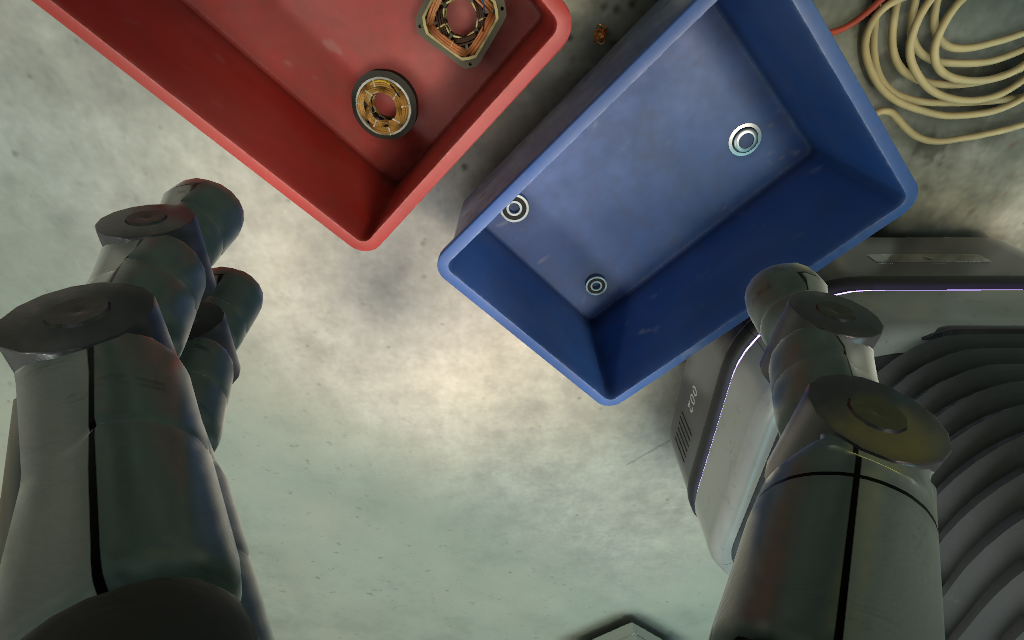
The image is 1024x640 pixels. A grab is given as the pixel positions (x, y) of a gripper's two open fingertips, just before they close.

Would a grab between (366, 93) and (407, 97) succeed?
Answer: No

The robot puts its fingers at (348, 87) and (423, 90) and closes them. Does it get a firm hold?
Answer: Yes

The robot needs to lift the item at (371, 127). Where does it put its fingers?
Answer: [[358, 72], [420, 123]]

